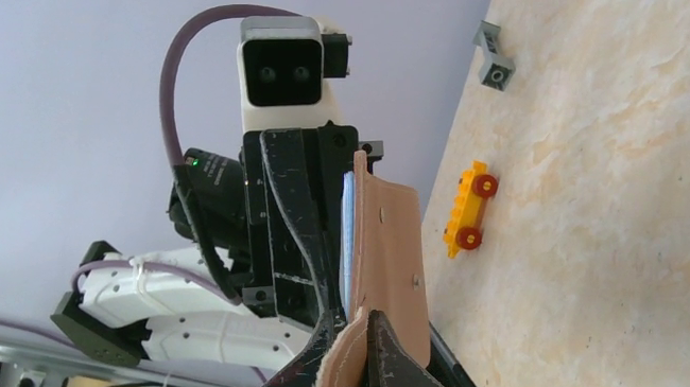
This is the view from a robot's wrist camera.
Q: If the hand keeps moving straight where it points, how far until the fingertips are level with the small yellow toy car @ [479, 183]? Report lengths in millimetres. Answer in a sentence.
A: In the pointing direction, the distance still to close between the jaws and the small yellow toy car @ [479, 183] is 328 millimetres.
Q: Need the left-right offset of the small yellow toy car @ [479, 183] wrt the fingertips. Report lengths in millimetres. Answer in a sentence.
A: The left/right gap between the gripper fingers and the small yellow toy car @ [479, 183] measures 130 millimetres right.
